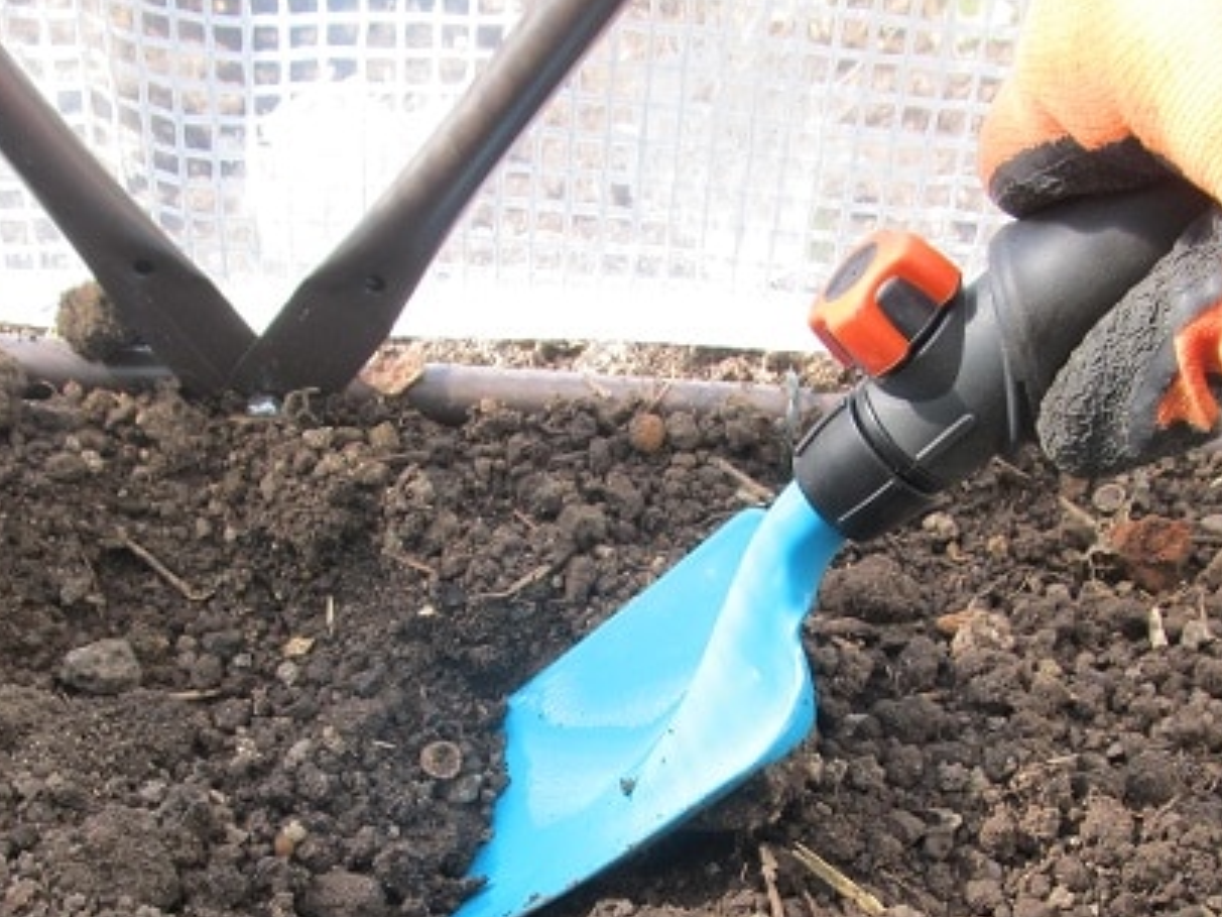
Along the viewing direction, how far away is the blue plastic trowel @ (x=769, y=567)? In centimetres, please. 58.2 centimetres
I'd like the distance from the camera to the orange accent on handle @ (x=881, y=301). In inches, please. 19.9 inches
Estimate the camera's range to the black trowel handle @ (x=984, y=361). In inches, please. 20.1 inches
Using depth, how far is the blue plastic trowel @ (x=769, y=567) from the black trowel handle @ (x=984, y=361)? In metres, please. 0.093 metres
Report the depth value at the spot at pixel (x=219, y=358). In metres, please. 0.654 metres
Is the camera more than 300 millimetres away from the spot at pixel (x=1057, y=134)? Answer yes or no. yes
